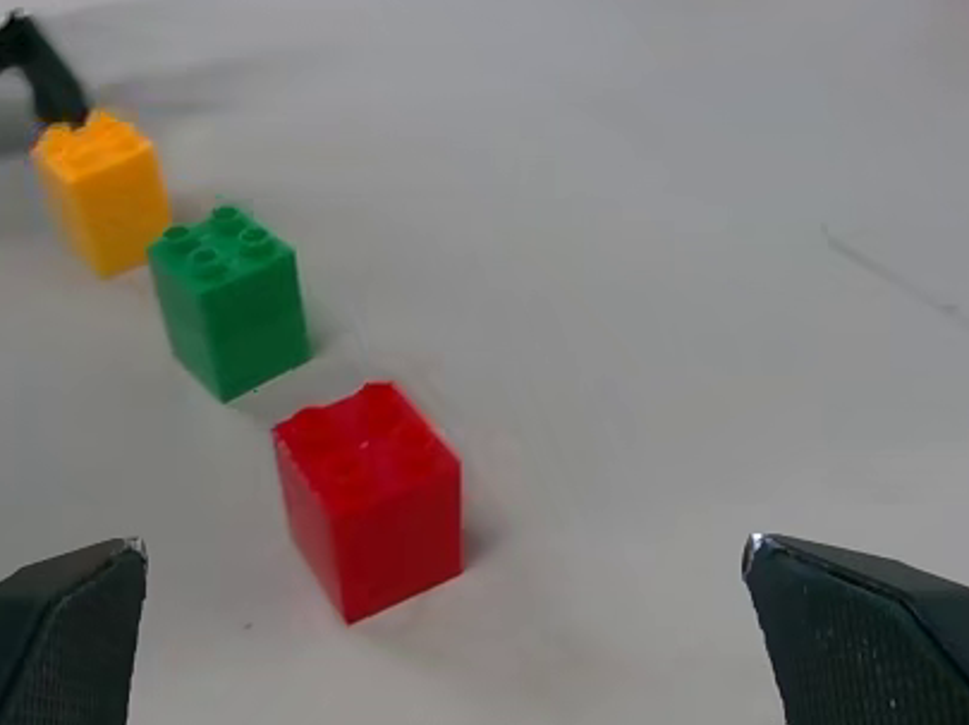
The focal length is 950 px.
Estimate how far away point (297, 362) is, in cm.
26.4
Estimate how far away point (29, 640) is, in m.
0.071
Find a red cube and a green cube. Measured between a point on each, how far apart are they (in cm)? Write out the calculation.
Red cube: pixel (364, 467), depth ~ 18.5 cm
Green cube: pixel (228, 276), depth ~ 23.8 cm
Gap across the image ~ 5.9 cm
Depth gap = 23.8 - 18.5 = 5.3 cm
Total distance = sqrt(gap across the image**2 + depth gap**2) = sqrt(5.9**2 + 5.3**2) = 7.9 cm
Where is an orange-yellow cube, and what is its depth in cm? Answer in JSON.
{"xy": [99, 168], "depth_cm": 28.5}
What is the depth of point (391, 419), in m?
0.193
